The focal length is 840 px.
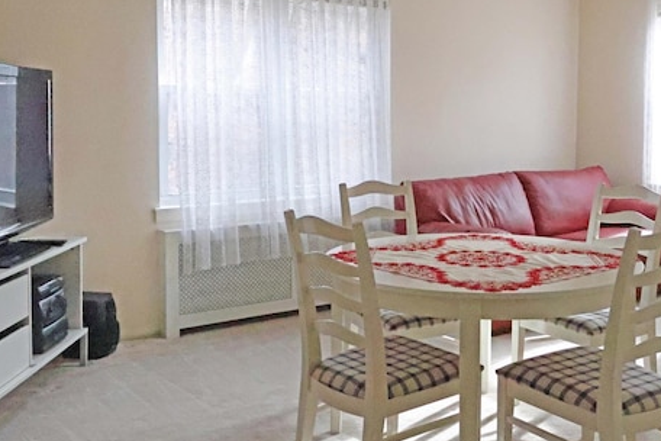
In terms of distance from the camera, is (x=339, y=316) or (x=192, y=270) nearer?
(x=339, y=316)

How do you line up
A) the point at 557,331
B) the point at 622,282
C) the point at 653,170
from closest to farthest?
the point at 622,282 → the point at 557,331 → the point at 653,170

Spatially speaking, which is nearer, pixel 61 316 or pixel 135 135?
pixel 61 316

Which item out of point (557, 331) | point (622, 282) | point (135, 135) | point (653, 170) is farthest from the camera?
point (653, 170)

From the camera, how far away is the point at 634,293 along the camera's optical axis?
7.49 feet

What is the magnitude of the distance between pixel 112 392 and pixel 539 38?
4219mm

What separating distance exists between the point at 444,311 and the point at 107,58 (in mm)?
2640

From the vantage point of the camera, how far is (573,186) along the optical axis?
5870 mm

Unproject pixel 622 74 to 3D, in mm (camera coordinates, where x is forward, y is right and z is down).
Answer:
(6233, 2220, -1108)

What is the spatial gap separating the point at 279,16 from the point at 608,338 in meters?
3.10

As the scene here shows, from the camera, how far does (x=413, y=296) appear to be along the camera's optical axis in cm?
252

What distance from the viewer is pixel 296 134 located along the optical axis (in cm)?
488

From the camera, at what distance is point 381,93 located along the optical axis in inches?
205

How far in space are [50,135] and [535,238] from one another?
90.7 inches

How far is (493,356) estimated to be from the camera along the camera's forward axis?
417 centimetres

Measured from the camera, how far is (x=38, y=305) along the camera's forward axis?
3.59 m

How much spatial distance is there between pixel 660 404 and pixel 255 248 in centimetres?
288

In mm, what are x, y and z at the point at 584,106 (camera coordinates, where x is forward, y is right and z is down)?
(6568, 2032, -909)

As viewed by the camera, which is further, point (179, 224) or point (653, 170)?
point (653, 170)

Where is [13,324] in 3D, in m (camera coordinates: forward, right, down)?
(3.36, -1.24, 0.40)

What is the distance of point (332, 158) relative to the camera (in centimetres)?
506

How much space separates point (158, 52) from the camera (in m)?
4.52

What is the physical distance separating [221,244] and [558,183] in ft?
8.31
